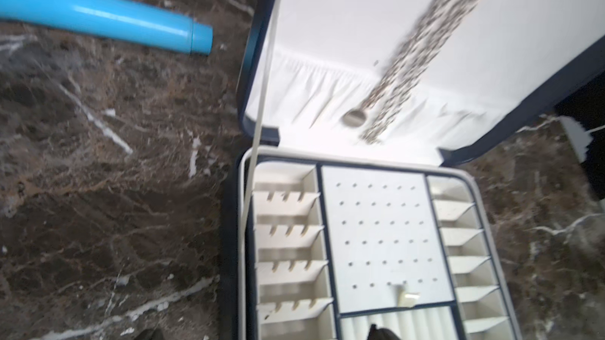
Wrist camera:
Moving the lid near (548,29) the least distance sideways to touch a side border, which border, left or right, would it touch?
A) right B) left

A

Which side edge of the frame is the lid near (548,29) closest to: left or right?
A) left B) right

B

